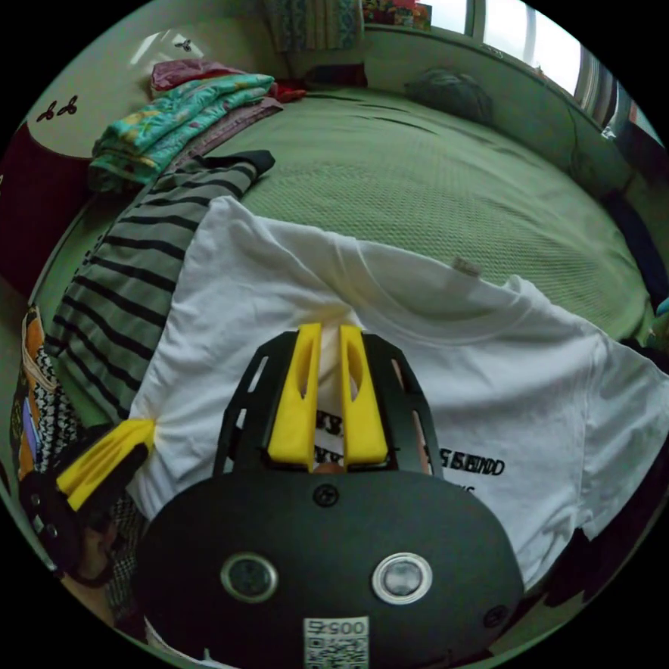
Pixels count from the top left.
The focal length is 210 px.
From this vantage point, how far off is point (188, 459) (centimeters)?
13.6 cm or so.

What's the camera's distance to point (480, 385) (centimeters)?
The camera is 14.3 cm from point (480, 385).

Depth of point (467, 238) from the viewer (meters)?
Maybe 0.201 m.

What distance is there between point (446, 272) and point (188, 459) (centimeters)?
They're about 26.0 cm apart.

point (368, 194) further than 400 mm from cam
no

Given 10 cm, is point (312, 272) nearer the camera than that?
no

